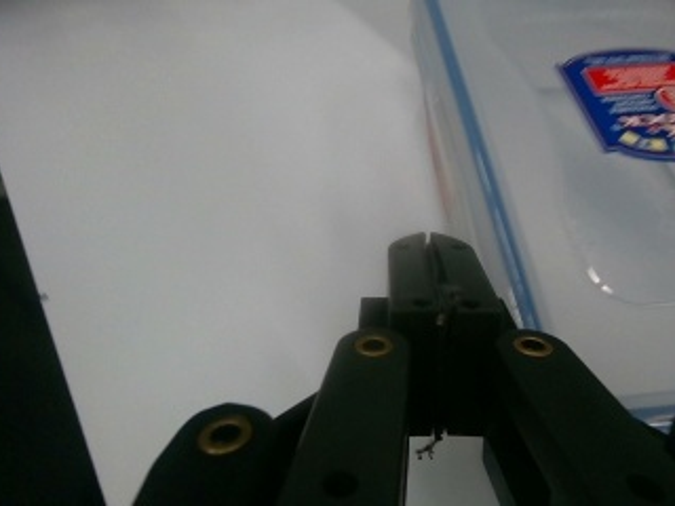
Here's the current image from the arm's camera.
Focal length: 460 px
Could you estimate how far the spot at (247, 329) is from the camera? Answer in meters. 0.179
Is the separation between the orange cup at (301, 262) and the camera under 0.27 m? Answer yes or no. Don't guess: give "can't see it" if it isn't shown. can't see it
Can you tell if the spot at (249, 313) is closer to the camera than the spot at (384, 47)? Answer yes or no. yes
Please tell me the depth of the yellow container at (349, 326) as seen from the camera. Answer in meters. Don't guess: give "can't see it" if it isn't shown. can't see it
